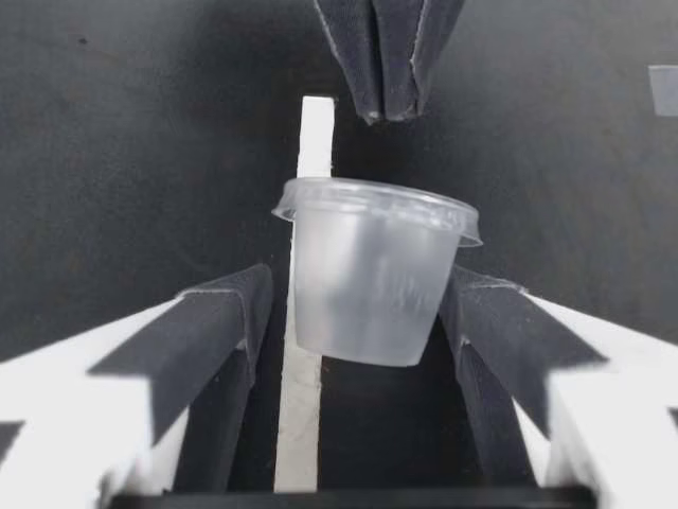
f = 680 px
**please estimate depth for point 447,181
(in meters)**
Close to 0.171 m.

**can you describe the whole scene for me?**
a small translucent plastic cup with a lid sits between dark gripper fingers, with white parts blurred near the camera. behind it is a dark, slightly scuffed surface with a long pale strip running along it. another dark finger-like piece reaches in from the top, and a small grey patch shows at the right edge.

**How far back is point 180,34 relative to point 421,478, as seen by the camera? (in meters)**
The gap is 0.036 m.

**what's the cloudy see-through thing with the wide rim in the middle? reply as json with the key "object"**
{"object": "small plastic cup with a lid"}

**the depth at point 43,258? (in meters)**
0.157 m.

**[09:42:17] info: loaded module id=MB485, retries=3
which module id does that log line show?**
MB485

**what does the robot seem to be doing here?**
it seems to be gripping or about to grip a small lidded plastic cup between its fingers.

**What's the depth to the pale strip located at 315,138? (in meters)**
Around 0.172 m.

